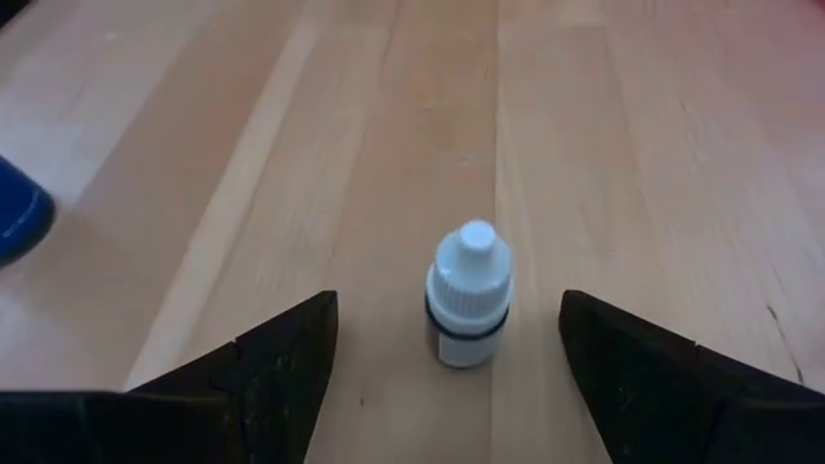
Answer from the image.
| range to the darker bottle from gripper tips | 136 mm |
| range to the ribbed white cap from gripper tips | 38 mm |
